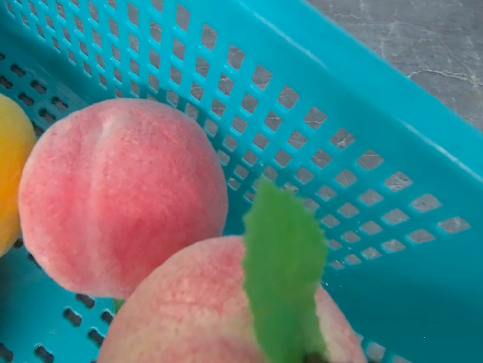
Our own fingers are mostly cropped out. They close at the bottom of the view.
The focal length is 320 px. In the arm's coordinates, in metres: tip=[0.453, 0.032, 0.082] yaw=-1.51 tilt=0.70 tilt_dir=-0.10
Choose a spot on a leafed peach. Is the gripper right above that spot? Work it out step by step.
Leafed peach: pixel (207, 349)
Going straight down, the gripper lands at: (235, 345)
Error right in the image ~ -0.010 m
Error up in the image ~ 0.010 m
Image right, in the arm's axes = (cos(yaw), sin(yaw)) = (cos(-1.51), sin(-1.51)) = (0.061, -0.998)
Image up, in the arm's axes = (-sin(yaw), cos(yaw)) = (0.998, 0.061)
Move = error right * image right + error up * image up = -0.010 * (0.061, -0.998) + 0.010 * (0.998, 0.061) = (0.009, 0.011) m
Target = tip + move = (0.453, 0.032) + (0.009, 0.011) = (0.462, 0.043) m
Length of the move = sqrt(0.009**2 + 0.011**2) = 0.014 m
Lined up (within 0.02 m)? 0.014 < 0.02, so yes
